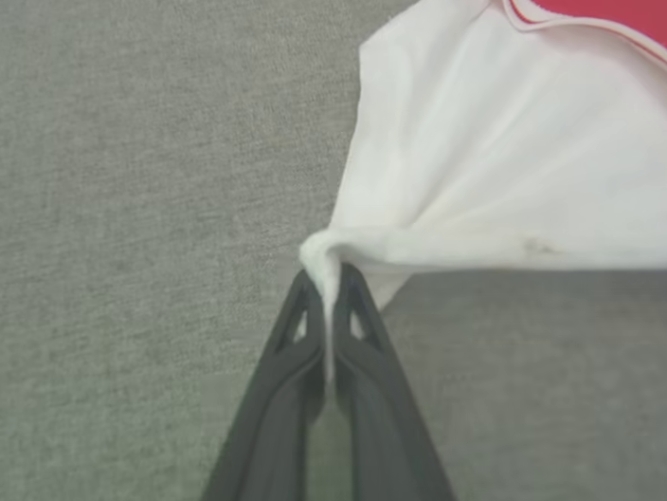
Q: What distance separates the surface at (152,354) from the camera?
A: 5.0 inches from the camera.
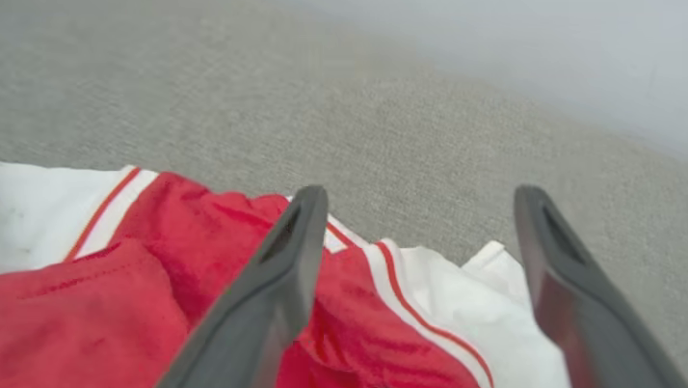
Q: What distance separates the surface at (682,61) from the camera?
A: 15.9 inches from the camera.
